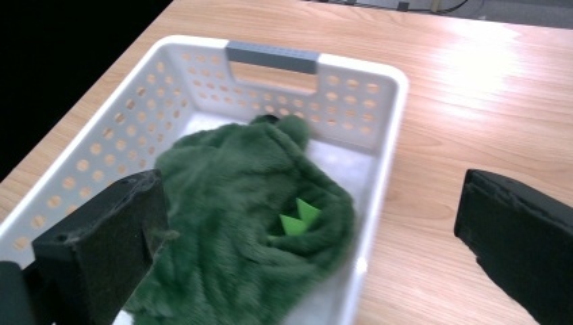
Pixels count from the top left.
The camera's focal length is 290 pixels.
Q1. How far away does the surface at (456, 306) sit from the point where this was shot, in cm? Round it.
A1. 19 cm

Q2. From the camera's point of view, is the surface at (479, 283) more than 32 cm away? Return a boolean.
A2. false

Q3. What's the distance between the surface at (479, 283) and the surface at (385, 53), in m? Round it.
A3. 0.24 m

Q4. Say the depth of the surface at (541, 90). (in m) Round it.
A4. 0.27 m

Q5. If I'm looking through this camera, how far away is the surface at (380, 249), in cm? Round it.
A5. 22 cm

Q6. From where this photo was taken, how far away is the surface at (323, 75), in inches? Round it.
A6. 9 in

